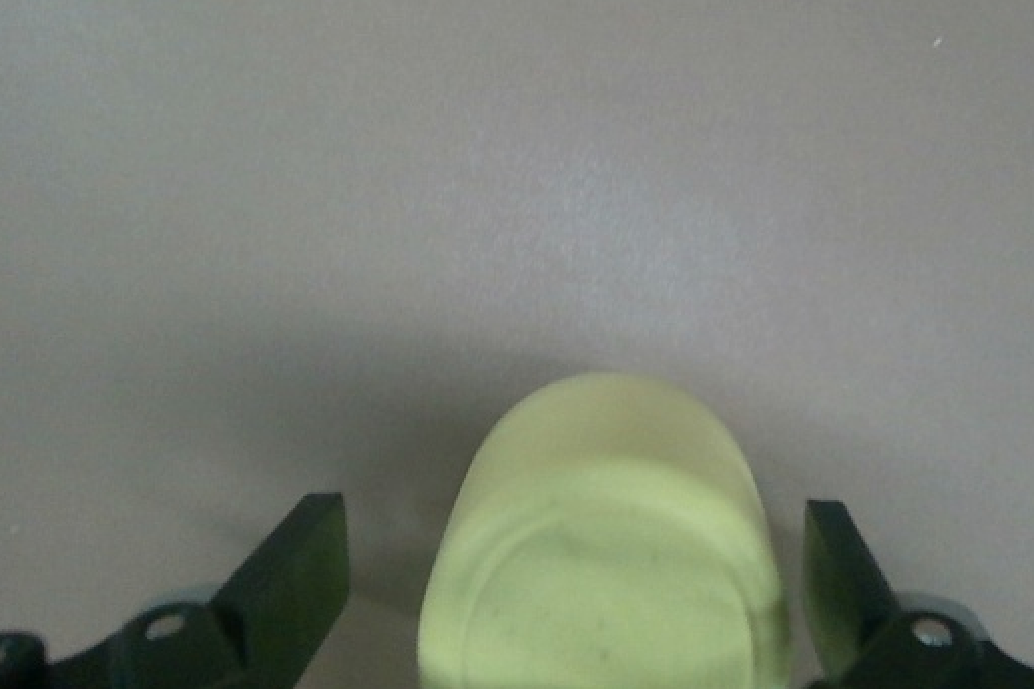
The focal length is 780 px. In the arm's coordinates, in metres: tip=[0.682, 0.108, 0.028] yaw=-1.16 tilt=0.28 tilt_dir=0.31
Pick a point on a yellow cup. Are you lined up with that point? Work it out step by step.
Yellow cup: at (605, 547)
Where the gripper would land: (582, 521)
Error right in the picture ~ 0.005 m
Error up in the picture ~ 0.007 m (measured parallel to the ground, though from here the point appears below the landing spot)
Picture right, in the arm's axes = (cos(yaw), sin(yaw)) = (cos(-1.16), sin(-1.16)) = (0.399, -0.917)
Picture up, in the arm's axes = (-sin(yaw), cos(yaw)) = (0.917, 0.399)
Move = error right * picture right + error up * picture up = 0.005 * (0.399, -0.917) + 0.007 * (0.917, 0.399) = (0.008, -0.002) m
New position = tip + move = (0.682, 0.108) + (0.008, -0.002) = (0.690, 0.106) m
Length of the move = sqrt(0.008**2 + (-0.002)**2) = 0.008 m
Lined up (within 0.02 m)? 0.008 < 0.02, so yes
